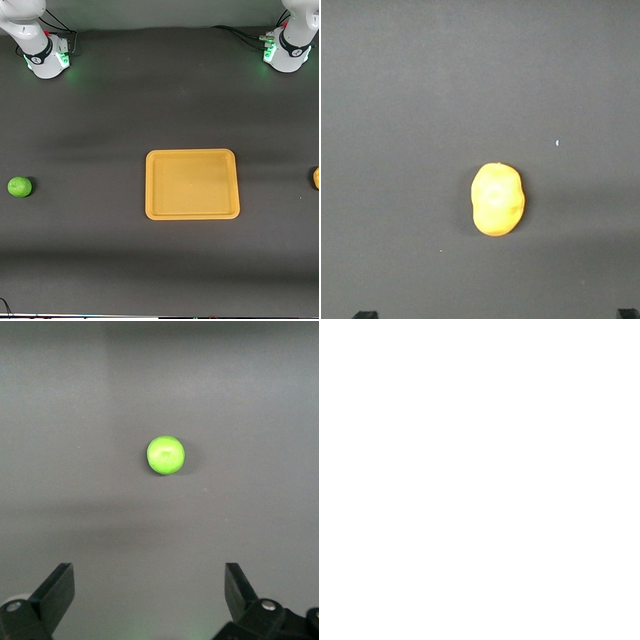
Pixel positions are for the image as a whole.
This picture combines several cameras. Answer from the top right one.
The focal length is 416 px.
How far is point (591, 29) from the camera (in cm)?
52.3
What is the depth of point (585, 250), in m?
0.582
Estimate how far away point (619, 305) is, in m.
0.598
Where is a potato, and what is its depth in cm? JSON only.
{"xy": [499, 199], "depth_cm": 51.5}
